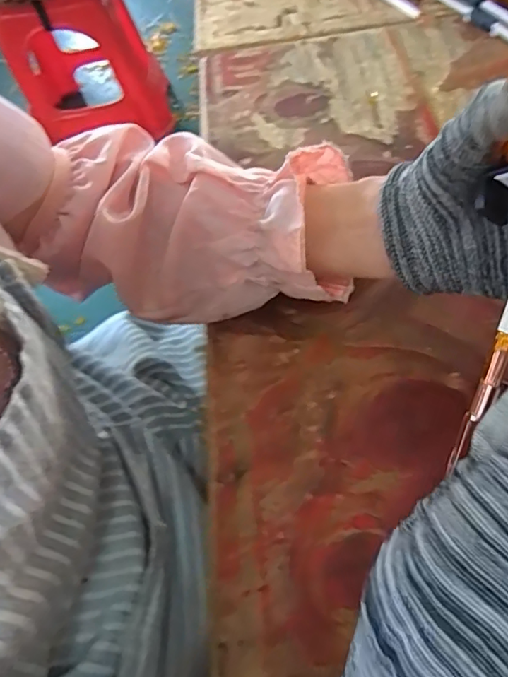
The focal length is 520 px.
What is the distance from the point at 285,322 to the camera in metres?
0.330

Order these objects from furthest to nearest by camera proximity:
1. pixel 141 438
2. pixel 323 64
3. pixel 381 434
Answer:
pixel 323 64
pixel 141 438
pixel 381 434

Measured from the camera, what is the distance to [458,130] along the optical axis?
186 mm

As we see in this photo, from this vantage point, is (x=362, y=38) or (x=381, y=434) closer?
(x=381, y=434)

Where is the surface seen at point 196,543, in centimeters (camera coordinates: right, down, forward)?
(-3.0, 12.9, 38.6)

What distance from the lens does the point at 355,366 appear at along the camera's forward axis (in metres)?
0.304

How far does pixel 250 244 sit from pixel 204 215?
0.101 ft

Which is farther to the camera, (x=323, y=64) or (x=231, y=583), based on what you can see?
(x=323, y=64)

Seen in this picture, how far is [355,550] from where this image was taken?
25.9 centimetres

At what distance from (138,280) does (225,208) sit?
0.218 ft

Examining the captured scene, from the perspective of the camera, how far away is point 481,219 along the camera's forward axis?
0.216m

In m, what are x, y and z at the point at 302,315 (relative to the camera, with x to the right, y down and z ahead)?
(0.034, -0.017, 0.327)

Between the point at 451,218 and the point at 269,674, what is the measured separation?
20.9cm

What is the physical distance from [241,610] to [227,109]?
38.6 cm

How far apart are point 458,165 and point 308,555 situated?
0.193 meters

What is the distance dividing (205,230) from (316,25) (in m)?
0.365

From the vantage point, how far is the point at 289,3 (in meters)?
0.548

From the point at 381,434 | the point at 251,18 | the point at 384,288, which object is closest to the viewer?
the point at 381,434

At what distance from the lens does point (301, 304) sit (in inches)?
12.92

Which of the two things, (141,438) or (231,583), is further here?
(141,438)

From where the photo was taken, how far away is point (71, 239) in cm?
31.1

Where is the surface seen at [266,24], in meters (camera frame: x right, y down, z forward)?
(0.013, -0.352, 0.536)

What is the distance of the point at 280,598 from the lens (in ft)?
0.846
